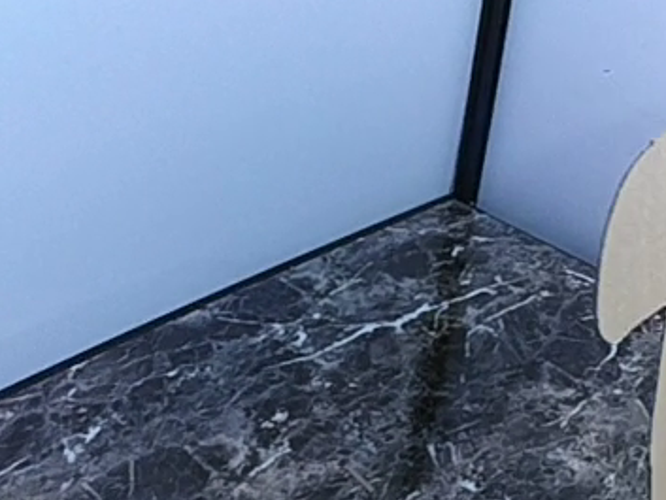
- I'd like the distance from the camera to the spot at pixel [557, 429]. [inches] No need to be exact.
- About 20 inches from the camera.
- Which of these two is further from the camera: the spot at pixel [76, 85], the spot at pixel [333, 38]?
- The spot at pixel [333, 38] is the more distant one.
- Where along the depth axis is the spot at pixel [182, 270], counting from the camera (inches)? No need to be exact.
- I'd estimate 26 inches.
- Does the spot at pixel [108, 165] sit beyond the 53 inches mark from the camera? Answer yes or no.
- No.
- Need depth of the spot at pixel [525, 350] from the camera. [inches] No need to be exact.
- It's about 24 inches away.
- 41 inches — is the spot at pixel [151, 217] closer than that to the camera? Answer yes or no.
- Yes.
